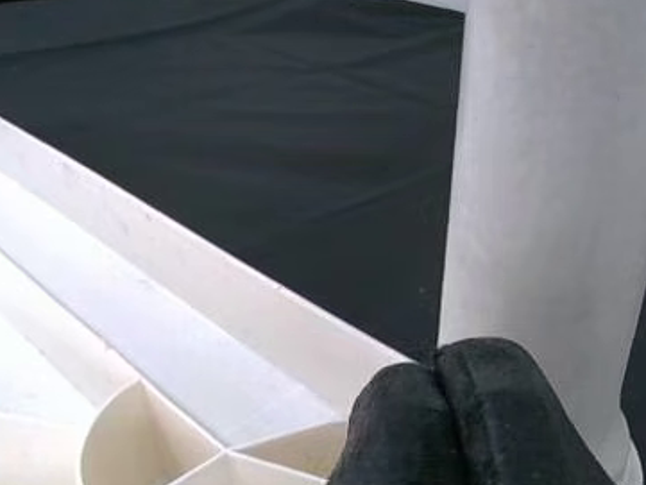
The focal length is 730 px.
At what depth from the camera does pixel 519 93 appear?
0.121m

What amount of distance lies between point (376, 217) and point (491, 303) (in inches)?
7.85

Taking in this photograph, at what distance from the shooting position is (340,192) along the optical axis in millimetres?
363

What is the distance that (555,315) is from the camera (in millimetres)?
131

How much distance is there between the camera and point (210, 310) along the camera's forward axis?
241 mm

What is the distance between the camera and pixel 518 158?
125mm

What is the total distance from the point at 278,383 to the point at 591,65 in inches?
5.22

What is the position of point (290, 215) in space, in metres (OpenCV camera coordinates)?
(-0.015, -0.012, 0.339)

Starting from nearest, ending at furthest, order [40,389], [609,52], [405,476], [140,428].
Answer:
[405,476]
[609,52]
[140,428]
[40,389]

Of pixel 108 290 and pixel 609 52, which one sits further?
pixel 108 290

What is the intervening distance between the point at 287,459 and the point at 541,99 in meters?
0.091

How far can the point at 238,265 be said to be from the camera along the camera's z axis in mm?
218

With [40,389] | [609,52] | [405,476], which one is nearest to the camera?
[405,476]

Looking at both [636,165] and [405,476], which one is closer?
[405,476]

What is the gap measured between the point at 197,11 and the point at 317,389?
68.5cm

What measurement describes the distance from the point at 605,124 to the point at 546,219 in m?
0.019

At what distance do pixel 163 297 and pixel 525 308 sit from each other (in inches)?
6.11

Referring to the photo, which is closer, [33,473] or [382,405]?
[382,405]

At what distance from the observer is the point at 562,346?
13.4cm

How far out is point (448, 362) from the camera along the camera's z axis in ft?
0.286

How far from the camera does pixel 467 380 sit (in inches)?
3.06

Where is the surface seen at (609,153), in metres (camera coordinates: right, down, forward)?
(0.048, -0.015, 0.120)

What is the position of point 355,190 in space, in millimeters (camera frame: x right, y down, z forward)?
(16, -25, 362)
